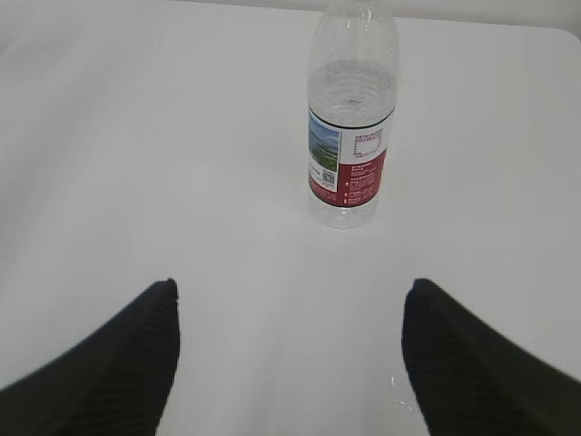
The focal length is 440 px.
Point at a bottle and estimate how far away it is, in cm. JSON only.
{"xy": [354, 61], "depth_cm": 27.9}
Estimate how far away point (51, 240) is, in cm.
40.9
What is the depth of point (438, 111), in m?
0.491
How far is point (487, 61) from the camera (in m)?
0.542
